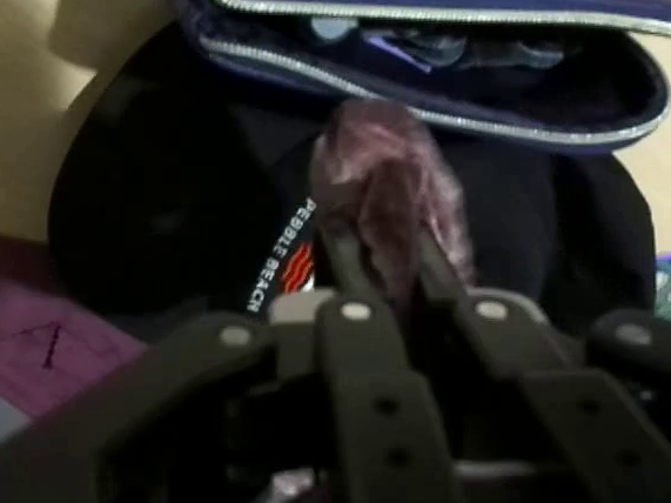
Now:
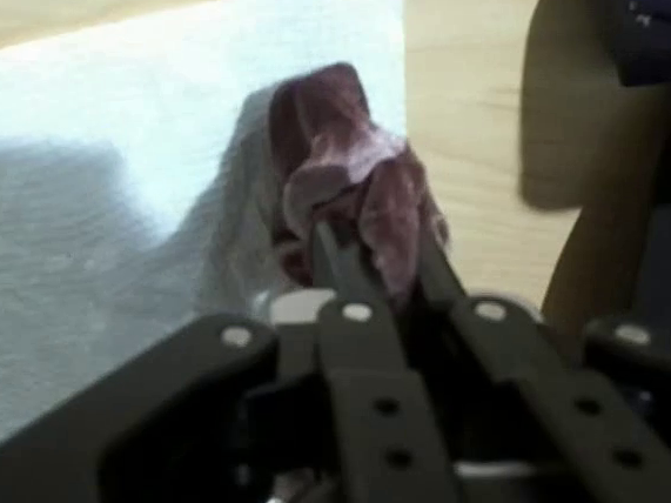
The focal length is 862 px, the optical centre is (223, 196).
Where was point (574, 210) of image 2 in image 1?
[90, 71]
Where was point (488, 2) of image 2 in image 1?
out of view
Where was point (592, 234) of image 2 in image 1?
[101, 95]
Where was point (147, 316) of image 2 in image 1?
out of view
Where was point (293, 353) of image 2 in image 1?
on the gripper
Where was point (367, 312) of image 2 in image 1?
on the gripper
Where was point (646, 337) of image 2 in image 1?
on the gripper
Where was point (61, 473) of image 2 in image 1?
on the gripper
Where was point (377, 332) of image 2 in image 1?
on the gripper
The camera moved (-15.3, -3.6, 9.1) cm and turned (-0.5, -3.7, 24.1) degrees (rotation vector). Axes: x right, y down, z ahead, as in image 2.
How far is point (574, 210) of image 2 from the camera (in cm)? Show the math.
In image 1: (90, 71)
Lens distortion: small
Without the rotation = (90, 71) rotated by (0.5, 3.7, -24.1) degrees = (104, 118)
Parallax in x = 104 − 574 = -470 px
Pixels from centre = 104 − 223 = -119 px
Depth = (focal length × move right − pixels from centre × move ahead) / parallax = (862 × (-15.3) − (-119) × 9.1) / (-470) = (-13188.6 − (-1082.9)) / (-470) = -12105.7 / (-470) = 25.8 cm
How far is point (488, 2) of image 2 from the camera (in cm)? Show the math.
In image 1: out of view, so can't triangulate
Estimated depth ≈ 22.6 cm
